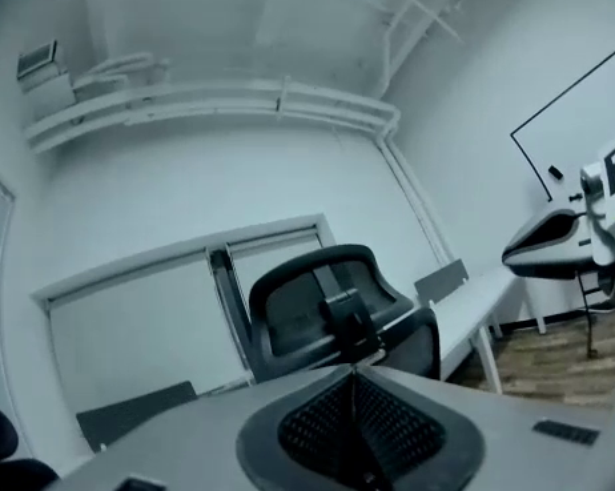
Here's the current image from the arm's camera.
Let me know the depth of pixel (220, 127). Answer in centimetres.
Approx. 180.2 cm.
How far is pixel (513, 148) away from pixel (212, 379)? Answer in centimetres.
Approx. 315.6 cm.
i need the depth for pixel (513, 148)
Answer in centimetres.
Approx. 123.7 cm.
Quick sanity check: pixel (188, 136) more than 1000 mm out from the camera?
Yes.
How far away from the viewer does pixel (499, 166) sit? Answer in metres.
Approx. 1.398 m.
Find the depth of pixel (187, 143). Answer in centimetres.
Approx. 163.3 cm.
